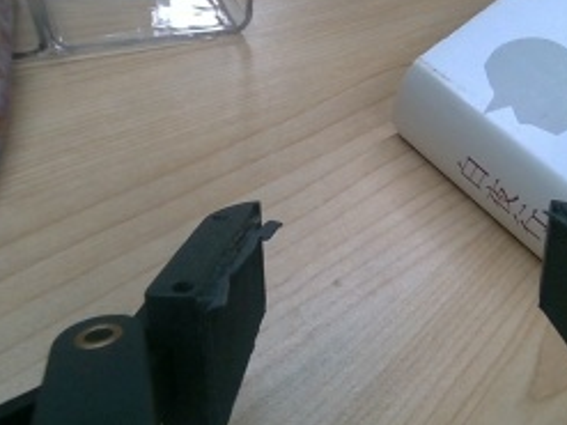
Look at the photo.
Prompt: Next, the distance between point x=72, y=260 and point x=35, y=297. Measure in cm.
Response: 1.4 cm

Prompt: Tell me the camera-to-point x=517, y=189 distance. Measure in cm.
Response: 15.9 cm

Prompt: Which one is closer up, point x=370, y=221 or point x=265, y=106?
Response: point x=370, y=221

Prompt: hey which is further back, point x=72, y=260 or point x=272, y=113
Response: point x=272, y=113

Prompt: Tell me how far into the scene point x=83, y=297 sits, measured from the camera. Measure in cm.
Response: 15.0 cm

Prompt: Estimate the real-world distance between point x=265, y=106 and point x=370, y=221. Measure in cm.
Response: 6.5 cm

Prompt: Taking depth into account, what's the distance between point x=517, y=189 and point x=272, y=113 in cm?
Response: 9.8 cm

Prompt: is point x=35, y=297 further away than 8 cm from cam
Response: yes

